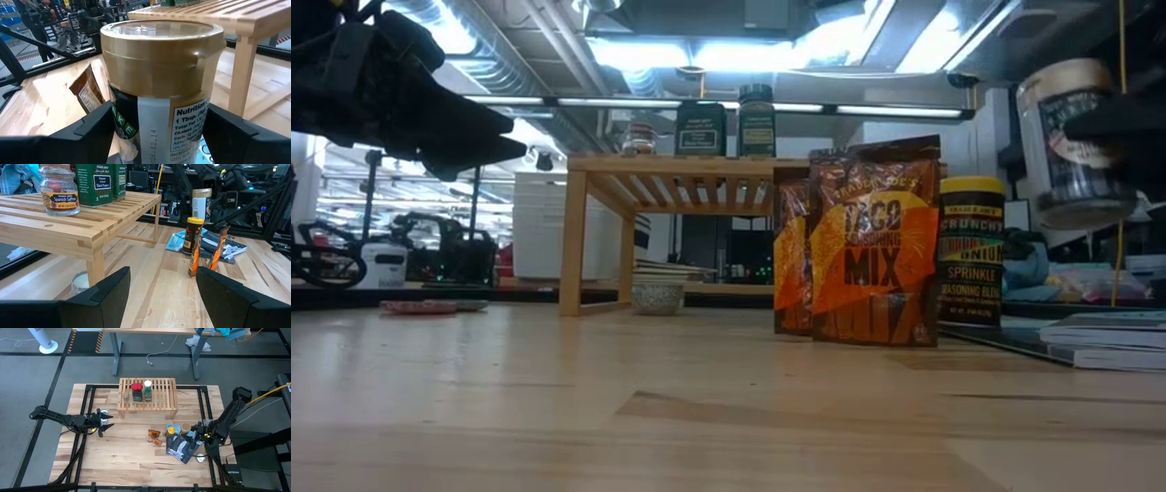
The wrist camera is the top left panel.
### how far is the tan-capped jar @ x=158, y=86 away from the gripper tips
2.1 inches

